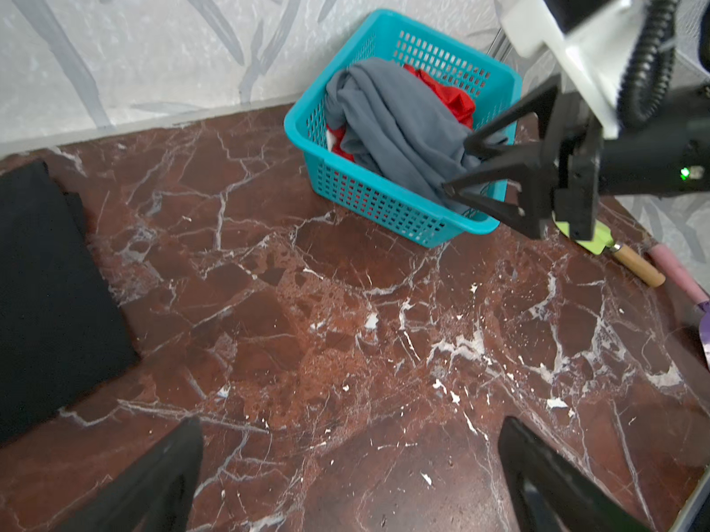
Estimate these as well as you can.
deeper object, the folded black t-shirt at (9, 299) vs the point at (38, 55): The point at (38, 55).
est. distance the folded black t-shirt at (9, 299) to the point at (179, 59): 337 mm.
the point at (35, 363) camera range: 255 mm.
